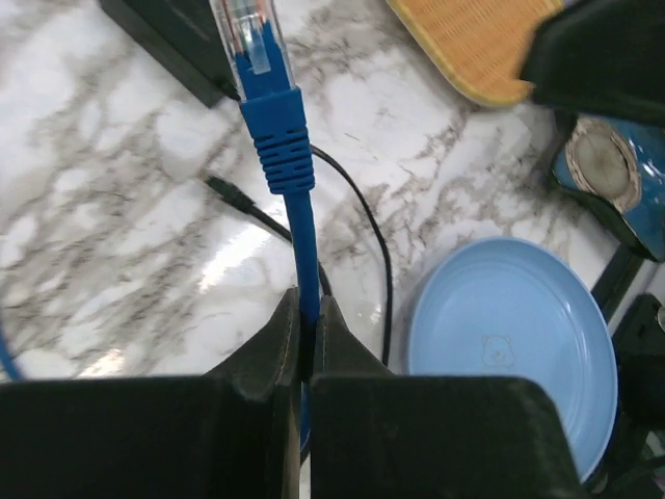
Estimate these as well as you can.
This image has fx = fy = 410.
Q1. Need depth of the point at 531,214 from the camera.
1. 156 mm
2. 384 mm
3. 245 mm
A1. 2

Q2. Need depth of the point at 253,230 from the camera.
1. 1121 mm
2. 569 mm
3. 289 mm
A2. 3

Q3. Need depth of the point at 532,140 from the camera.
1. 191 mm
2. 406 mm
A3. 2

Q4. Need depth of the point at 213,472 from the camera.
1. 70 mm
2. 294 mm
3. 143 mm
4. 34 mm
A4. 4

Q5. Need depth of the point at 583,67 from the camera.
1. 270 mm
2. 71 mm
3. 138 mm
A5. 2

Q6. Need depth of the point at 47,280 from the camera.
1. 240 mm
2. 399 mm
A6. 1

